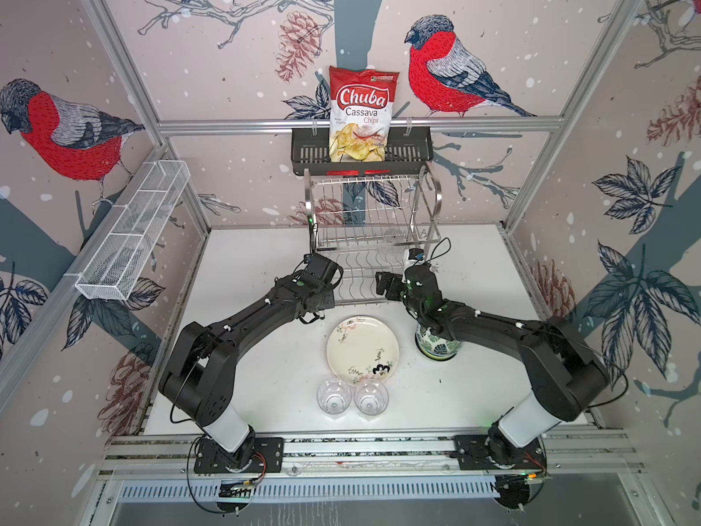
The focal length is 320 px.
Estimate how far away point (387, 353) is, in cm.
87.6
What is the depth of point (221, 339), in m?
0.472
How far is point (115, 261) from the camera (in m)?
0.732
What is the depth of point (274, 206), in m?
1.216
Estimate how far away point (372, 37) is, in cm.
81.1
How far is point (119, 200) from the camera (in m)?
0.801
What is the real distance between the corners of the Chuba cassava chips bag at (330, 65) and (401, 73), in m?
0.190
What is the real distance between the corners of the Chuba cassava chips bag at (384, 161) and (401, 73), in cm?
23.0
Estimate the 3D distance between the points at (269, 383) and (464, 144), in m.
0.932
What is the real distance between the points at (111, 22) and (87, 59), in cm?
10.7
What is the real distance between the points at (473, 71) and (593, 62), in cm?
29.0
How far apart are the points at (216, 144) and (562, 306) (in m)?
1.193
